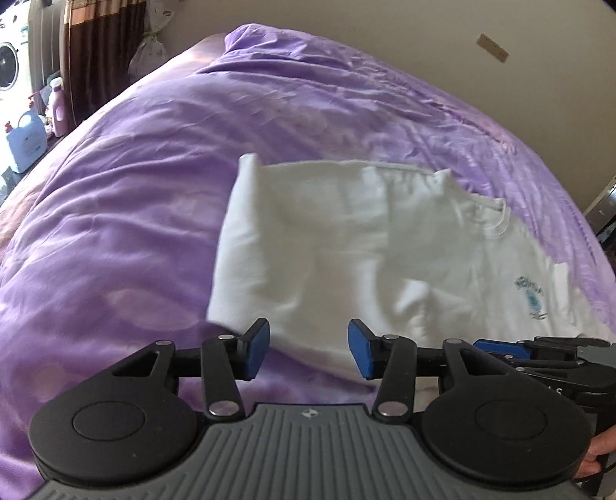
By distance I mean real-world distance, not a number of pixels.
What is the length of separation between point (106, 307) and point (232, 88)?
33.1 cm

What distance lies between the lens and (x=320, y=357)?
0.177 metres

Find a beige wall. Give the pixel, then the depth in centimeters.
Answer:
(424,39), 125.4 centimeters

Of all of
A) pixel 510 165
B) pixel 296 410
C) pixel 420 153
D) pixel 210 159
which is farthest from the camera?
pixel 510 165

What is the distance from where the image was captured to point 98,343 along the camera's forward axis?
13.1 centimetres

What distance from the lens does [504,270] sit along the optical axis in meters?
0.400

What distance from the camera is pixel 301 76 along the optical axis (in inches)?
19.32

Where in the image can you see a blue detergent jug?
[25,140]

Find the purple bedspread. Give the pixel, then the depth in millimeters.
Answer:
[135, 231], 192 millimeters

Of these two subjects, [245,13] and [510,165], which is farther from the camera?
[245,13]

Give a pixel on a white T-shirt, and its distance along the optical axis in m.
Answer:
(377, 246), 0.306 m

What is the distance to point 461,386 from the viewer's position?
0.063m

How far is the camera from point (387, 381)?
0.072 m

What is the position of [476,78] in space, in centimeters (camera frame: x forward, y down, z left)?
(137.7, -117.6, -109.9)

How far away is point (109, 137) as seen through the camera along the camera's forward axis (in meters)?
0.242

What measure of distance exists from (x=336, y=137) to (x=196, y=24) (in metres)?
1.603

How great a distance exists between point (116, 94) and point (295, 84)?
4.046ft

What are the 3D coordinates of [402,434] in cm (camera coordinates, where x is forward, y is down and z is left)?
(5.1, 3.8, -2.0)

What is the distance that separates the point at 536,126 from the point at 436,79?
36.75 inches

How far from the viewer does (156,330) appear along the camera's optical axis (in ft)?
0.524

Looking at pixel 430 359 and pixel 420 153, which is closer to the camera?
pixel 430 359
